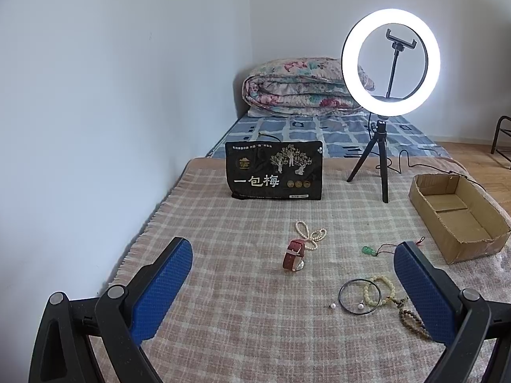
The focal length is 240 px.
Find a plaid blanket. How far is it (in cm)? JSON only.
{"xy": [246, 326], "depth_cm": 30.8}
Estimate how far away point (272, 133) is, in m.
1.110
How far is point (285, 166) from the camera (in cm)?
58.6
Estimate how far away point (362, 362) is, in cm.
24.7
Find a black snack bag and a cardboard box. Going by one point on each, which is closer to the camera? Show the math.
Black snack bag: at (260, 169), depth ≈ 59.1 cm
Cardboard box: at (466, 228), depth ≈ 45.0 cm
Depths: 45.0 < 59.1
Closer to the camera: cardboard box
